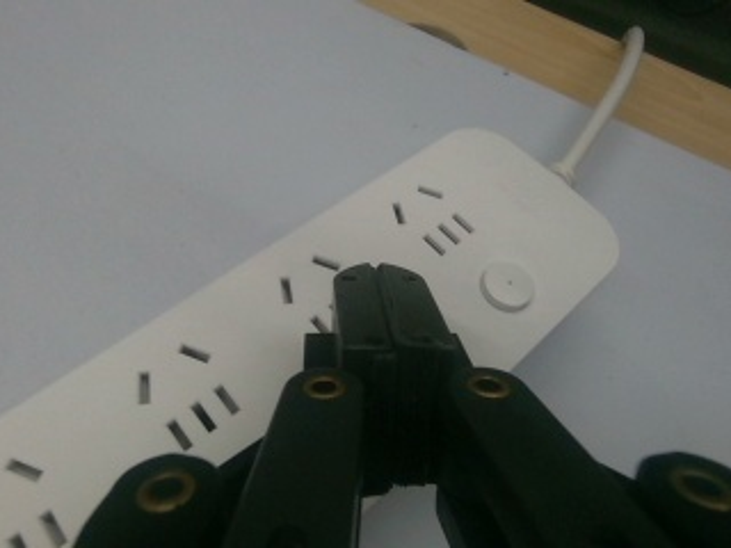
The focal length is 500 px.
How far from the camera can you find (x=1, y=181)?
166mm

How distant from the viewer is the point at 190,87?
204 mm

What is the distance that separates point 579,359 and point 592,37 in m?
0.22

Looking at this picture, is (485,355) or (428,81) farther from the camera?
(428,81)

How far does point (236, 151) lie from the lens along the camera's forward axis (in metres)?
0.19

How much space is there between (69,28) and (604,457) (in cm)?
26.9

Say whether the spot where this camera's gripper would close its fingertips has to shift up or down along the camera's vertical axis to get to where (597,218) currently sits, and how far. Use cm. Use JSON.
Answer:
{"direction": "up", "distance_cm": 2.4}

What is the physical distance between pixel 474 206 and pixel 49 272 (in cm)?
13.7

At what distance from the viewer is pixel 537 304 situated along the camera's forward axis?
142 mm

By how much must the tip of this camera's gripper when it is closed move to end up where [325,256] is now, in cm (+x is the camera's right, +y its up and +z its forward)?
(-0.9, 1.1, 2.4)

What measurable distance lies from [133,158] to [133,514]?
0.16 m

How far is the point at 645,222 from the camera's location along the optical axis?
20.9 centimetres

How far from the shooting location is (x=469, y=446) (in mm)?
65

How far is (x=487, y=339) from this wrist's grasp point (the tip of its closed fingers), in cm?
4.1

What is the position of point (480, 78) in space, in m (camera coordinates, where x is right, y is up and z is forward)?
(0.053, 0.091, 0.236)

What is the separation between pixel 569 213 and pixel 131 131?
16.2cm

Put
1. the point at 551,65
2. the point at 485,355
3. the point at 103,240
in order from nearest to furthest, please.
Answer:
1. the point at 485,355
2. the point at 103,240
3. the point at 551,65

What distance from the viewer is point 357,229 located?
143mm

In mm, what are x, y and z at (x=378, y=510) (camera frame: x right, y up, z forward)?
(3, -64, 135)

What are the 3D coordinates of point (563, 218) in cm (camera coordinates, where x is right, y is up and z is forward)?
(6.0, 1.7, 15.9)

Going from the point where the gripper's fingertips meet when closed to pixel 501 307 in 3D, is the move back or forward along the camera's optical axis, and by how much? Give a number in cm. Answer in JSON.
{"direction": "forward", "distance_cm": 2.6}

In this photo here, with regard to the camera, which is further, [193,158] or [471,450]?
[193,158]

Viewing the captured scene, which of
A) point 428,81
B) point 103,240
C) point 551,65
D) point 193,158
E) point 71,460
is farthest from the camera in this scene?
point 551,65

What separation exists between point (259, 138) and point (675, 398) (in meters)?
0.17

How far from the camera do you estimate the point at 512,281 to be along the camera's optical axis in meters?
0.14

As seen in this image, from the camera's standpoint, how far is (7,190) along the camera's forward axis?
0.17 m
